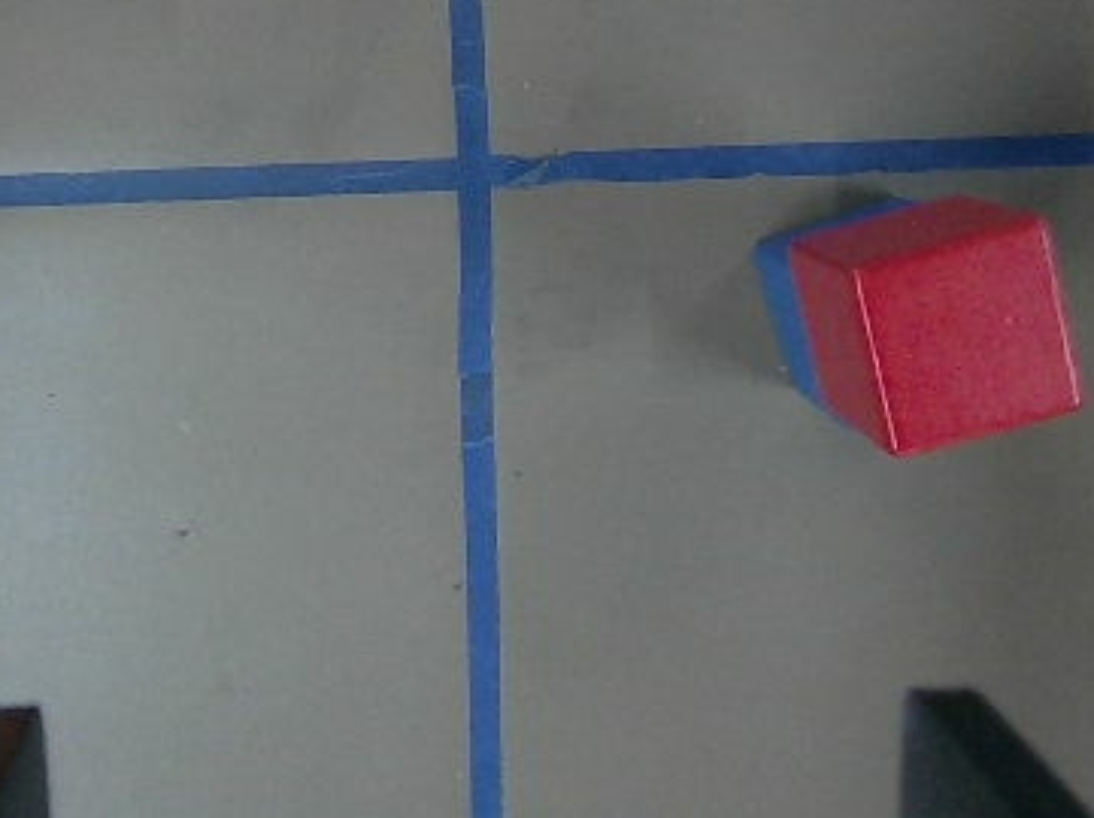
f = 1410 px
Q1. For a 10 centimeters opening, is the red block at (937,313) narrow enough?
A1. Yep.

